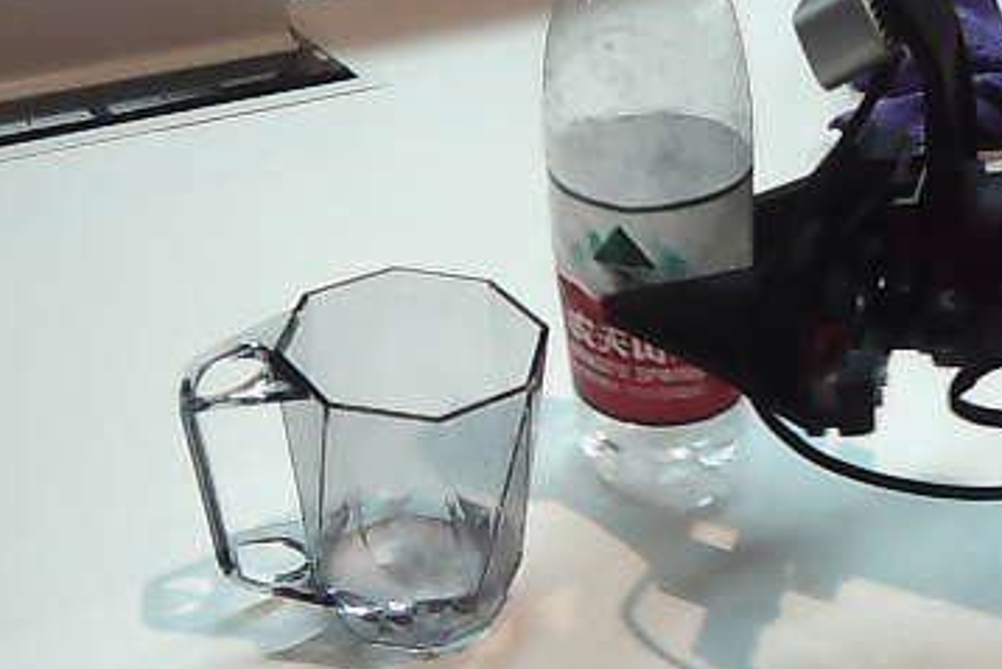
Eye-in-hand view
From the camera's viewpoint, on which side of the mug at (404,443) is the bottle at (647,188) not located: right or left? left
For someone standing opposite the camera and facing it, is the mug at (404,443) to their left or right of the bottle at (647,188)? right
